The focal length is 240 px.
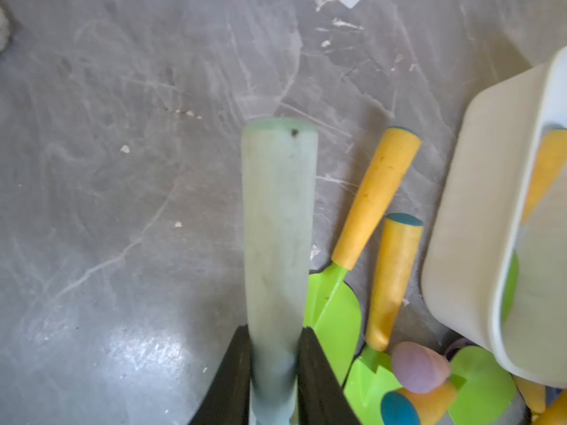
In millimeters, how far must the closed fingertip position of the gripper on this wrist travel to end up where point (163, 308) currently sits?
82

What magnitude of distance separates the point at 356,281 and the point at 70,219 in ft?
0.660

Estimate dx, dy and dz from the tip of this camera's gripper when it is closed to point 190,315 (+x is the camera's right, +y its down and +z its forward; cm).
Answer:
(-5.3, 1.3, 5.3)

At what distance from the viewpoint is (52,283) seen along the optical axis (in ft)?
0.390

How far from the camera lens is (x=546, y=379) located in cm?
19.0

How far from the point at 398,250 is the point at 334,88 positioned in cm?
12.4

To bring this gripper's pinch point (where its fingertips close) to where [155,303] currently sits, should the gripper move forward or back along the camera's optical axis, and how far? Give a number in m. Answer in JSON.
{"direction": "forward", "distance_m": 0.044}

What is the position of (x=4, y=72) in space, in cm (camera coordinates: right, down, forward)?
(-13.8, -6.5, 10.6)

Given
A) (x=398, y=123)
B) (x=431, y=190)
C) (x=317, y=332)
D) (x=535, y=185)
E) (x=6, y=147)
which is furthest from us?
(x=535, y=185)

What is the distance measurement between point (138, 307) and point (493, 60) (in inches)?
15.63

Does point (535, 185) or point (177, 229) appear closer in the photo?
point (177, 229)

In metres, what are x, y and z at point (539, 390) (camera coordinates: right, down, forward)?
(0.289, 0.189, 0.294)

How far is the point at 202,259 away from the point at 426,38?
10.53 inches

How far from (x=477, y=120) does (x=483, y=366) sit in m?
0.235

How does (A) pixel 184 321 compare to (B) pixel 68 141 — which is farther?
(A) pixel 184 321

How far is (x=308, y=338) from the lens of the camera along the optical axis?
8.7 cm

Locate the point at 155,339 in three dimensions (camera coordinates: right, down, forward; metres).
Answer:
(-0.079, 0.072, 0.141)

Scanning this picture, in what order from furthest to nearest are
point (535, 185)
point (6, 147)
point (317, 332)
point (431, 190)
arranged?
1. point (535, 185)
2. point (431, 190)
3. point (317, 332)
4. point (6, 147)

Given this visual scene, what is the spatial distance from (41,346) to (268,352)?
127 millimetres

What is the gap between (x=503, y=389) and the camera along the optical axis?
0.895ft

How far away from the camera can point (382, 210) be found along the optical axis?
17.8 cm

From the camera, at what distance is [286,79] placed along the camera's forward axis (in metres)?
0.169

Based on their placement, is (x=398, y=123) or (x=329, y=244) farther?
(x=398, y=123)

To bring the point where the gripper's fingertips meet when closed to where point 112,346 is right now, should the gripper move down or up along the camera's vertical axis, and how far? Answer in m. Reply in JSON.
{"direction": "down", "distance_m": 0.025}

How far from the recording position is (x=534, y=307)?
255 mm

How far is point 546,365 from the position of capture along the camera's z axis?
0.217 meters

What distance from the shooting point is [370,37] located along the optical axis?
0.198m
